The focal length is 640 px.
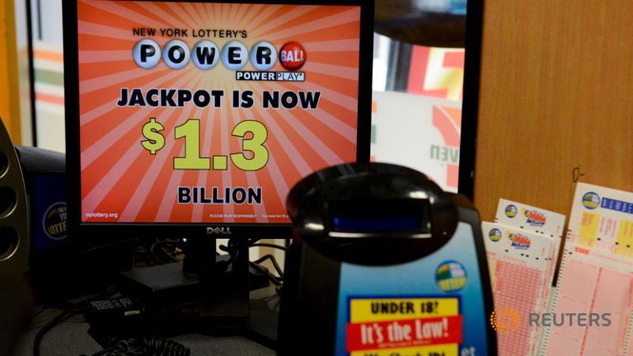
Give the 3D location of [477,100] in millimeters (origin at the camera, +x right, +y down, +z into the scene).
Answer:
(223, -108, 881)

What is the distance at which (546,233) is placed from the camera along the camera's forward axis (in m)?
0.82

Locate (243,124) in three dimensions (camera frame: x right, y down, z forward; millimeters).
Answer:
(-115, -85, 1006)

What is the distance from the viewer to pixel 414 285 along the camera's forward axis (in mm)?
482

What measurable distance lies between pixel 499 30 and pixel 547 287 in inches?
13.5

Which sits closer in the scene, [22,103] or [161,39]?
[161,39]

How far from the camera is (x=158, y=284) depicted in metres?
1.06

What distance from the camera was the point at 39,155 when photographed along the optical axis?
110 cm

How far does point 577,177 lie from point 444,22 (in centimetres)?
162

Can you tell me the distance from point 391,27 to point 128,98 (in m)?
1.61

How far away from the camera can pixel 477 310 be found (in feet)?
1.62

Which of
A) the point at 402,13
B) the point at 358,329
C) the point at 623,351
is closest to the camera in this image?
the point at 358,329

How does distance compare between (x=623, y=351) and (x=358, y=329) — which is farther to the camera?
(x=623, y=351)

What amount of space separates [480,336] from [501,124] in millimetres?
444

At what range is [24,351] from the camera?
0.93 metres

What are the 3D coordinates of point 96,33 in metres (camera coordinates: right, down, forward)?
(-0.34, -0.23, 0.99)

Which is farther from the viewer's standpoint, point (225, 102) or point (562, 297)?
point (225, 102)

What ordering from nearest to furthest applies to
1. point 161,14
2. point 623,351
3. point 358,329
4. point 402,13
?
point 358,329 < point 623,351 < point 161,14 < point 402,13

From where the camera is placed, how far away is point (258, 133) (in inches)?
39.7

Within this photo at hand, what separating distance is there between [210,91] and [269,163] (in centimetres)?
15

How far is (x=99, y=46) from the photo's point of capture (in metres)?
0.99

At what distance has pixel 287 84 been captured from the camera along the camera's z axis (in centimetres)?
100

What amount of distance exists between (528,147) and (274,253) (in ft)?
3.43
